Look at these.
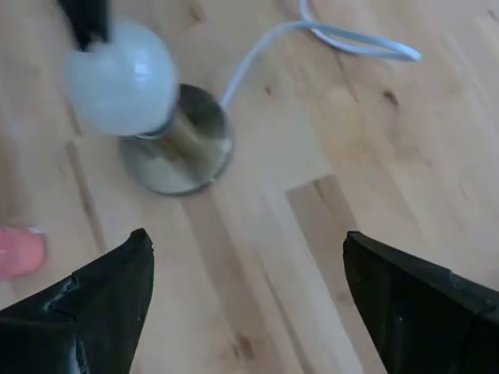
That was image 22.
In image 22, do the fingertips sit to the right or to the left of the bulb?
right
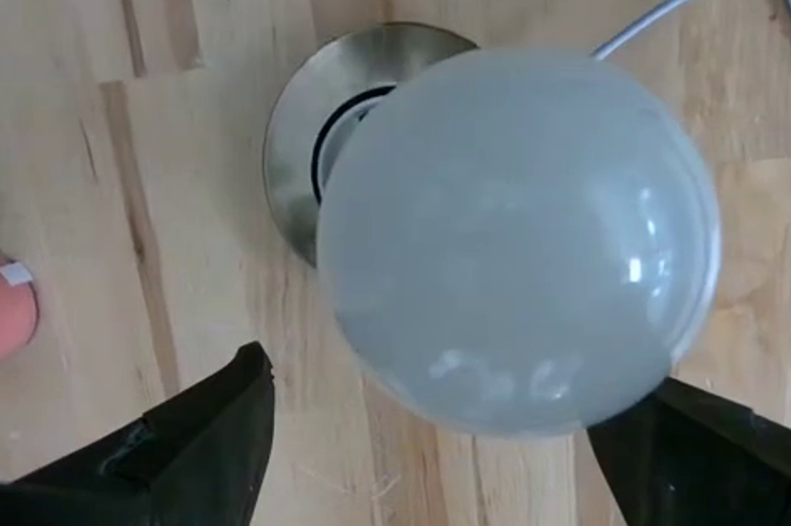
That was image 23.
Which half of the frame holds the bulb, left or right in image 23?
right
